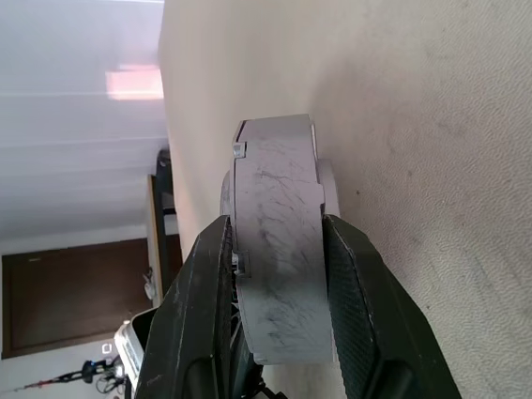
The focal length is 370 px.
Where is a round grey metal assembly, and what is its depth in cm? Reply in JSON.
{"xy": [279, 190], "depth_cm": 9.5}
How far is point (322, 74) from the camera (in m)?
0.176
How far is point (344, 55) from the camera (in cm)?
15.8
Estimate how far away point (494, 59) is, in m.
0.096
